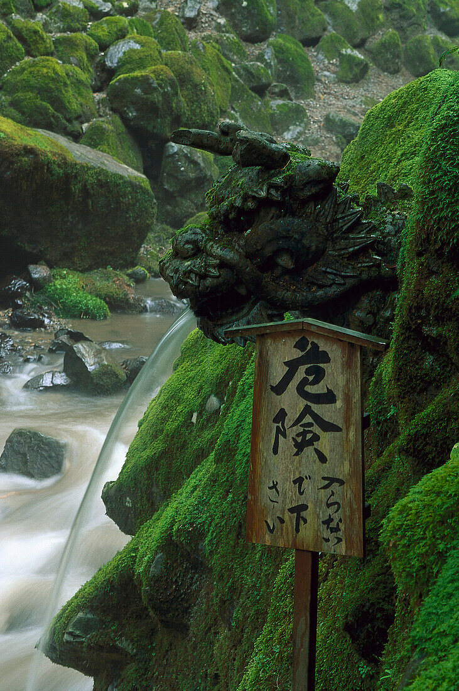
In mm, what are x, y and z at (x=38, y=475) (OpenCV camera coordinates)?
(-2611, 1773, 7480)

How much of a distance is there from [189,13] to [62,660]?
2181cm

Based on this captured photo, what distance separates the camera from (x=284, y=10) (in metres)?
22.1

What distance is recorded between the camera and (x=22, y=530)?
6.52 m

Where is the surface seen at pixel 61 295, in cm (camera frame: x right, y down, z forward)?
(-392, -117, 1280)

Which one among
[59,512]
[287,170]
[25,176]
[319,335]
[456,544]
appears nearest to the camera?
[456,544]

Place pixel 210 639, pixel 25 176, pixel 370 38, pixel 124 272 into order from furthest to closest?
pixel 370 38 → pixel 124 272 → pixel 25 176 → pixel 210 639

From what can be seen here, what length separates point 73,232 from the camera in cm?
1341

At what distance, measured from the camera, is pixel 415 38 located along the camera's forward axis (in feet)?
71.1

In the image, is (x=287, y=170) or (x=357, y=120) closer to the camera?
(x=287, y=170)

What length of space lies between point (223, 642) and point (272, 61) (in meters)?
22.4

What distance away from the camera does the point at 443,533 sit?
1.28 meters

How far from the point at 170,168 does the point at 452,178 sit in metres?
16.1

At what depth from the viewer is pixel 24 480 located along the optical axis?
7.45m

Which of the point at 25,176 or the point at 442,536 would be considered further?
the point at 25,176

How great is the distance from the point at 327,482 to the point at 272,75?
886 inches

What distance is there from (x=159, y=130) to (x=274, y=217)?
50.4 ft

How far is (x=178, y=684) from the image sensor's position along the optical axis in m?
3.11

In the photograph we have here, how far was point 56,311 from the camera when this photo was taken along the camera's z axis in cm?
1273

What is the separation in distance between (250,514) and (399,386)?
765 millimetres

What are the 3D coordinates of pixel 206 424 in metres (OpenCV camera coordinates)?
(-0.18, 0.60, 4.20)

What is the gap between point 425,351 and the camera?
6.61 feet
